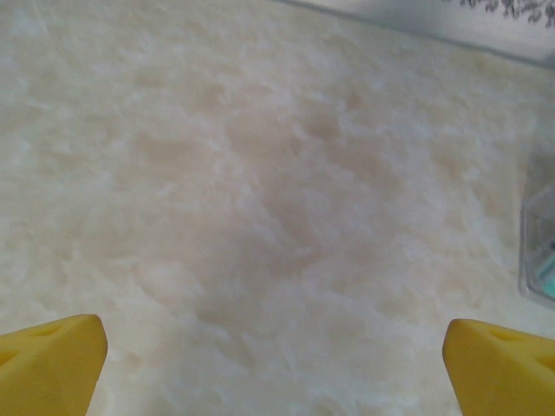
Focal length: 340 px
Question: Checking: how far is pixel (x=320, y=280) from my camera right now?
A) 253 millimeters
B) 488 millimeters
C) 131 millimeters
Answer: A

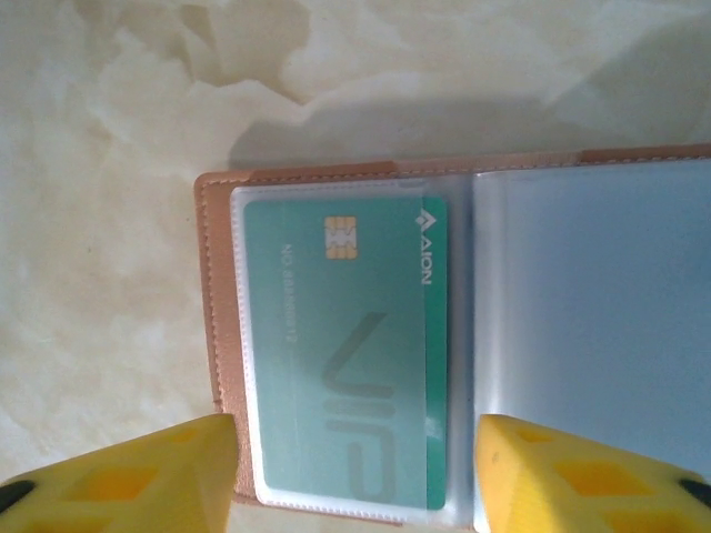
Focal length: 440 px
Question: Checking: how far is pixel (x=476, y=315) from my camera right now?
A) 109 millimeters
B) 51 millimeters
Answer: A

